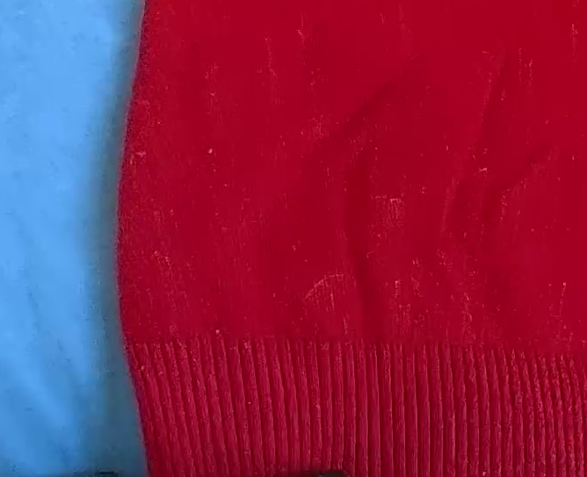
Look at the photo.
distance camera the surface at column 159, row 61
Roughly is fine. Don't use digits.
Two hundred seventeen millimetres.
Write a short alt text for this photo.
A red knit with a ribbed hem lies next to a light blue surface.
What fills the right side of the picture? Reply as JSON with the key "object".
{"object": "knitted garment"}
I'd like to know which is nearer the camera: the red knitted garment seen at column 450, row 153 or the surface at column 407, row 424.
The surface at column 407, row 424.
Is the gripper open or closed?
It can't be told, as too little of the gripper is in view.
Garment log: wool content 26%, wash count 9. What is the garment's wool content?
The garment's wool content is 26%.
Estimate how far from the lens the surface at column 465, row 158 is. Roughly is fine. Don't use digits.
Two hundred twenty-four millimetres.
